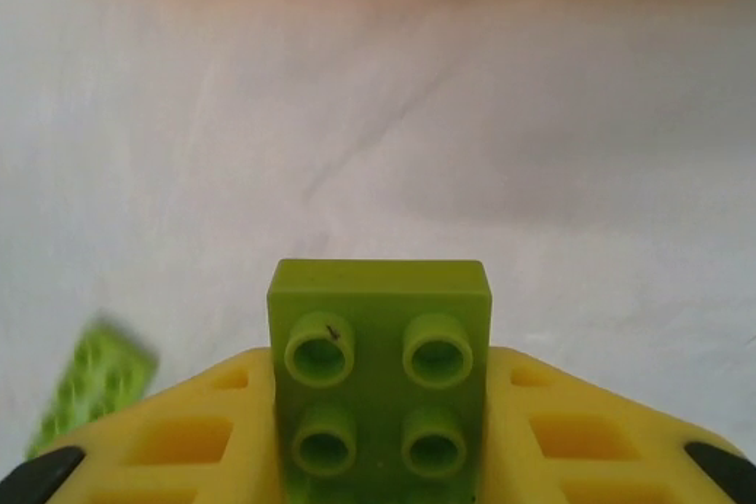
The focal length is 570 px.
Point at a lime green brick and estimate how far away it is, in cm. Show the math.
Position in the image: (379, 341)
Opposite edges: (278, 387), (484, 388)
Size in the image = √((484 - 278)² + (388 - 387)²) = 206 px
Actual size ≈ 2.9 cm
Distance from the camera = focal length · actual size / size in the image = 570 · 2.9 / 206 = 8.0 cm
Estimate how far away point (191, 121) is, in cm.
21.9
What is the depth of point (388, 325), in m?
0.079
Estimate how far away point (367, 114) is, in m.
0.200
